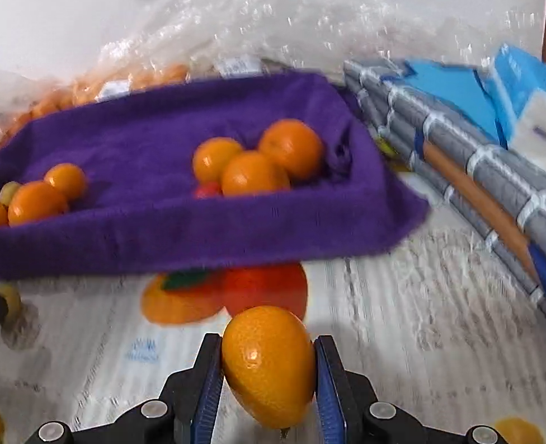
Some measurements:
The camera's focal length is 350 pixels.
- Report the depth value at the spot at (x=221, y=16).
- roughly 379 millimeters
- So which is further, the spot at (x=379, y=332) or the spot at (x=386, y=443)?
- the spot at (x=379, y=332)
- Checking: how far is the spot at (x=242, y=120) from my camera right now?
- roughly 299 millimeters
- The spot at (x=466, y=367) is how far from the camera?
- roughly 123 millimeters
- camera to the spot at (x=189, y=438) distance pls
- roughly 65 millimeters
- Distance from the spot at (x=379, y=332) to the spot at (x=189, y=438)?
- roughly 101 millimeters
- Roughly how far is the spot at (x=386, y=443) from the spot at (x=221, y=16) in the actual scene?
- roughly 452 millimeters
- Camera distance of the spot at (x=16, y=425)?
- roughly 107 millimeters
